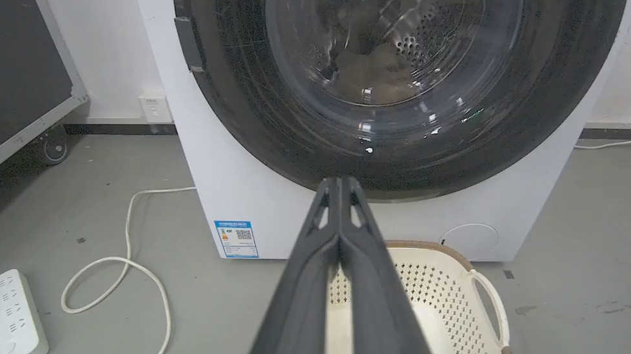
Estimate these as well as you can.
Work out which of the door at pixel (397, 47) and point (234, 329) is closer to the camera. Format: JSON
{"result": "door at pixel (397, 47)"}

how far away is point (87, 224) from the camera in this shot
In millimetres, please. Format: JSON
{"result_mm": 840}

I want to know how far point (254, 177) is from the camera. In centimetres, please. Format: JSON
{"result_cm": 53.3}

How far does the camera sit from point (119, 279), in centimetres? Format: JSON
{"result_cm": 69.5}

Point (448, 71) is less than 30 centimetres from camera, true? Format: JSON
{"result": false}

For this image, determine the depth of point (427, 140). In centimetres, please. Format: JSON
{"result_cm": 42.6}

